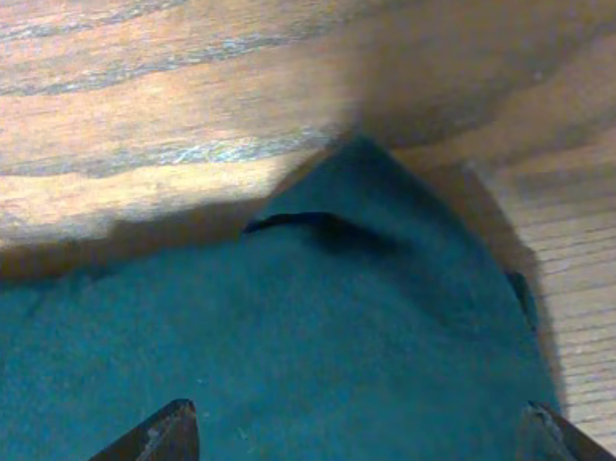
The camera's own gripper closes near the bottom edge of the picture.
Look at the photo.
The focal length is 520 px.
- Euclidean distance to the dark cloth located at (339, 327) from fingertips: 63 mm
